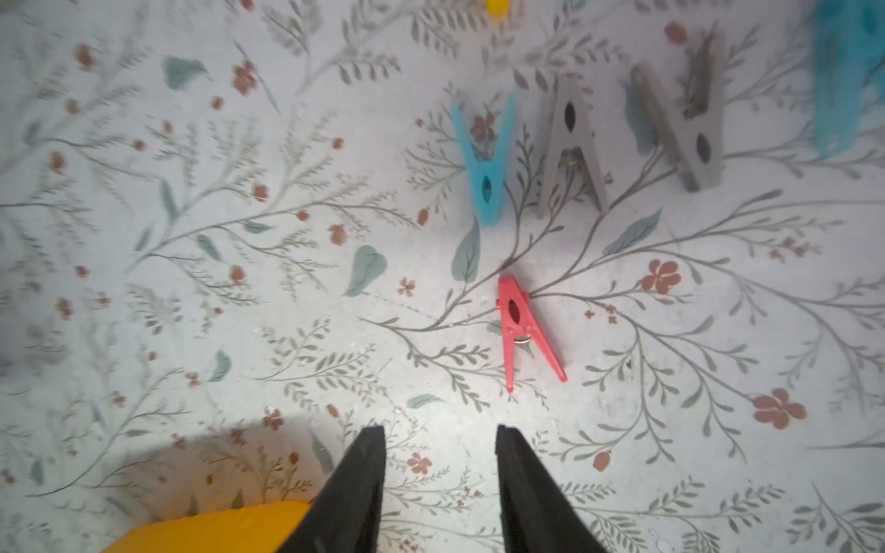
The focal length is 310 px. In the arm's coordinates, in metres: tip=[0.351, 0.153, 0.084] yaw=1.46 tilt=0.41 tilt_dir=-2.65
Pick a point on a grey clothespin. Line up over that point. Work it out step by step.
Grey clothespin: at (687, 125)
Going straight down, the gripper lands at: (474, 350)
Gap right in the picture ~ 0.085 m
Gap up in the picture ~ 0.101 m
Picture right, in the arm's axes = (cos(yaw), sin(yaw)) = (cos(1.46), sin(1.46)) = (0.111, 0.994)
Picture up, in the arm's axes = (-sin(yaw), cos(yaw)) = (-0.994, 0.111)
Move = gap right * picture right + gap up * picture up = 0.085 * (0.111, 0.994) + 0.101 * (-0.994, 0.111) = (-0.091, 0.096) m
New position = tip + move = (0.351, 0.153) + (-0.091, 0.096) = (0.260, 0.249) m
Length of the move = sqrt((-0.091)**2 + 0.096**2) = 0.132 m
Lined up to begin with (within 0.02 m)? 0.132 >= 0.02, so no
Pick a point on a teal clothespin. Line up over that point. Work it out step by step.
Teal clothespin: at (484, 171)
Going straight down, the gripper lands at: (474, 350)
Gap right in the picture ~ 0.004 m
Gap up in the picture ~ 0.087 m
Picture right, in the arm's axes = (cos(yaw), sin(yaw)) = (cos(1.46), sin(1.46)) = (0.111, 0.994)
Picture up, in the arm's axes = (-sin(yaw), cos(yaw)) = (-0.994, 0.111)
Move = gap right * picture right + gap up * picture up = 0.004 * (0.111, 0.994) + 0.087 * (-0.994, 0.111) = (-0.086, 0.014) m
New position = tip + move = (0.351, 0.153) + (-0.086, 0.014) = (0.265, 0.167) m
Length of the move = sqrt((-0.086)**2 + 0.014**2) = 0.087 m
Lined up to begin with (within 0.02 m)? 0.087 >= 0.02, so no
